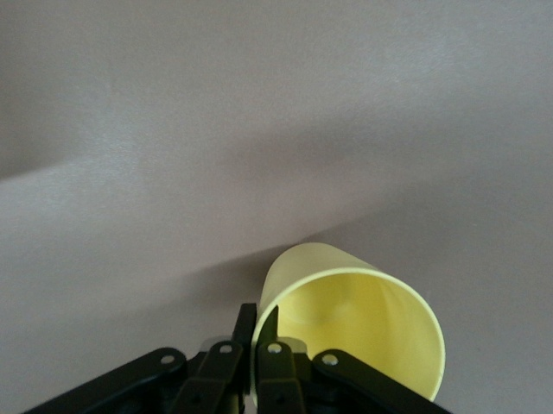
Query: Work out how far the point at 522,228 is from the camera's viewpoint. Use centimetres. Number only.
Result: 23
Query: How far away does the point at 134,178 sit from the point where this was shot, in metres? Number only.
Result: 0.20
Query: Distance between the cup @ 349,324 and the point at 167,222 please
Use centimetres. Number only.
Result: 13
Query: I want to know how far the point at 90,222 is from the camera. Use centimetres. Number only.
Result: 20
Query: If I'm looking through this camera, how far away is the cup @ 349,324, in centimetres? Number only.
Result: 20
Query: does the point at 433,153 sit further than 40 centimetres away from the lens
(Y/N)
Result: N
